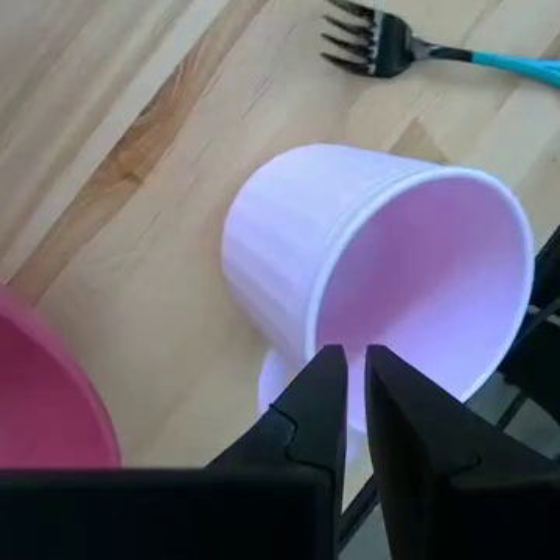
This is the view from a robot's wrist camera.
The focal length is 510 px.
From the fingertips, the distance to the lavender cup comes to 0.118 meters.
